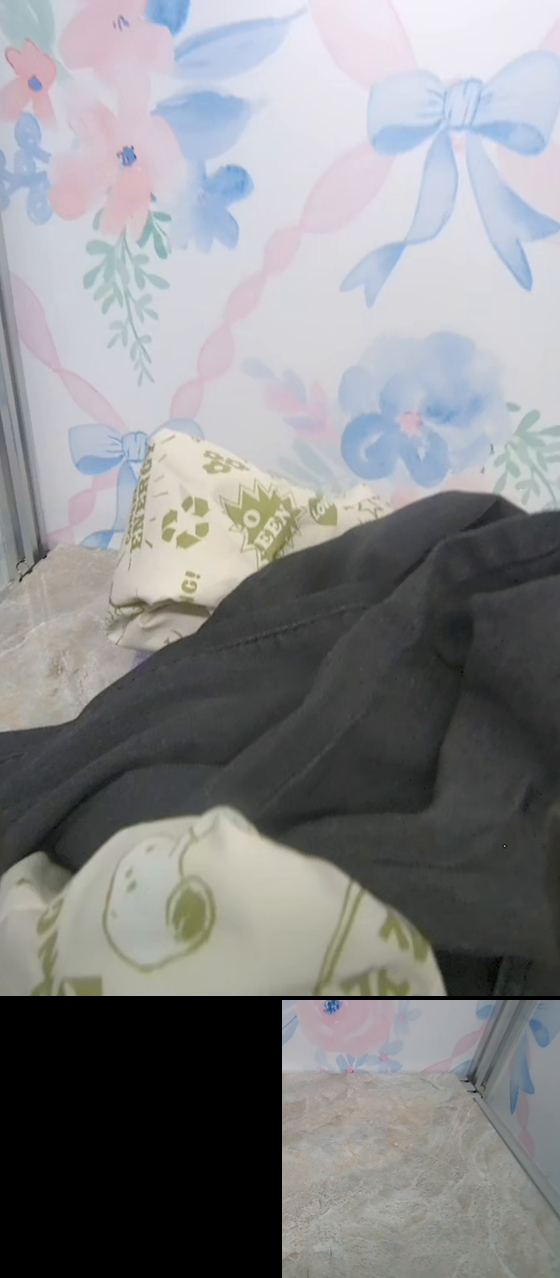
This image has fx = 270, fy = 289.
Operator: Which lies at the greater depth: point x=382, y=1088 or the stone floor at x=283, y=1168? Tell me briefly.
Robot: Point x=382, y=1088 sits farther back.
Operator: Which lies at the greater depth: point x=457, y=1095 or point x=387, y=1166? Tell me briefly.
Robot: Point x=457, y=1095 sits farther back.
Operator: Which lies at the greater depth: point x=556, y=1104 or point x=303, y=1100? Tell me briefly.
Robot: Point x=556, y=1104 sits farther back.
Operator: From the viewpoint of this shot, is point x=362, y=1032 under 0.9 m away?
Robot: Yes.
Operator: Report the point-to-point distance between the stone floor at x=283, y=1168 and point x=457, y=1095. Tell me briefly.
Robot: Estimated: 0.275 m.
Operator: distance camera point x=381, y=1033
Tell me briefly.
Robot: It's roughly 0.447 m from the lens.
